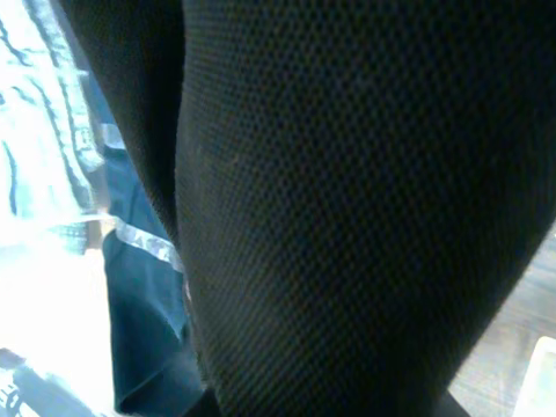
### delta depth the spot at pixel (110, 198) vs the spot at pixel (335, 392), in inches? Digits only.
6.6

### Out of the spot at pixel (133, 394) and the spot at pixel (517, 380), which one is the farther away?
spot at pixel (133, 394)

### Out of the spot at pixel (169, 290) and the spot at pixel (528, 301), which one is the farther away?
spot at pixel (169, 290)

